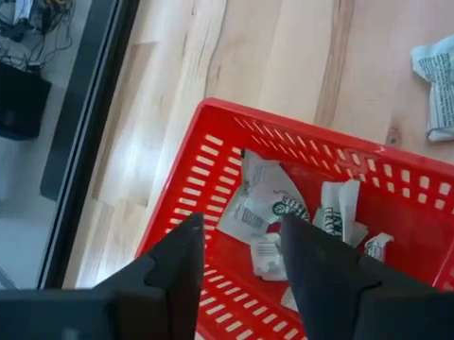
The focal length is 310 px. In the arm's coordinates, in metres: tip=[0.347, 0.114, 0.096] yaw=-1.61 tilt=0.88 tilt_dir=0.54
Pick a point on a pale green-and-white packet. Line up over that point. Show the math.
Pale green-and-white packet: pixel (441, 58)
Spot straight below the gripper: (318, 249)
Error right in the picture ≈ 0.079 m
Error up in the picture ≈ 0.088 m
Picture right, in the arm's axes = (cos(yaw), sin(yaw)) = (cos(-1.61), sin(-1.61)) = (-0.039, -0.999)
Picture up, in the arm's axes = (-sin(yaw), cos(yaw)) = (0.999, -0.039)
Move = error right · picture right + error up · picture up = 0.079 · (-0.039, -0.999) + 0.088 · (0.999, -0.039) = (0.085, -0.082) m
Target = tip + move = (0.347, 0.114) + (0.085, -0.082) = (0.432, 0.032) m
Length of the move = √(0.085² + (-0.082)²) = 0.118 m
Lined up already (within 0.02 m)? 0.118 ≥ 0.02, so no
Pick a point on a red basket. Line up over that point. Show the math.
Red basket: pixel (443, 240)
Spot straight below the gripper: (318, 249)
Error right in the picture ≈ 0.061 m
Error up in the picture ≈ -0.001 m
Picture right, in the arm's axes = (cos(yaw), sin(yaw)) = (cos(-1.61), sin(-1.61)) = (-0.039, -0.999)
Picture up, in the arm's axes = (-sin(yaw), cos(yaw)) = (0.999, -0.039)
Move = error right · picture right + error up · picture up = 0.061 · (-0.039, -0.999) + (-0.001) · (0.999, -0.039) = (-0.003, -0.061) m
Target = tip + move = (0.347, 0.114) + (-0.003, -0.061) = (0.344, 0.053) m
Length of the move = √((-0.003)² + (-0.061)²) = 0.061 m
Lined up already (within 0.02 m)? 0.061 ≥ 0.02, so no
